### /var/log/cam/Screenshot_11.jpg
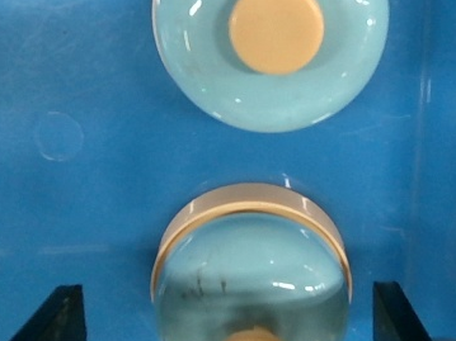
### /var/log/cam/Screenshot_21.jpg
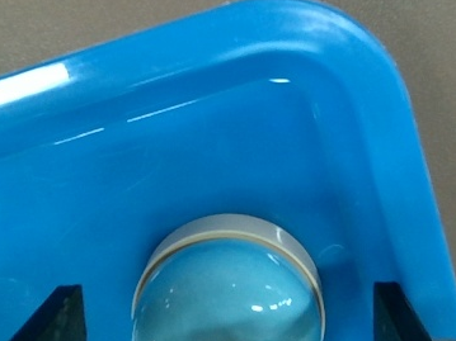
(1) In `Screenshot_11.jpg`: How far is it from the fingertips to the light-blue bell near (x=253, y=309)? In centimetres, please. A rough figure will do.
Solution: 4cm.
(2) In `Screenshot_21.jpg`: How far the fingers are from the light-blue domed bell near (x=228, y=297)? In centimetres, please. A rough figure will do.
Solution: 3cm.
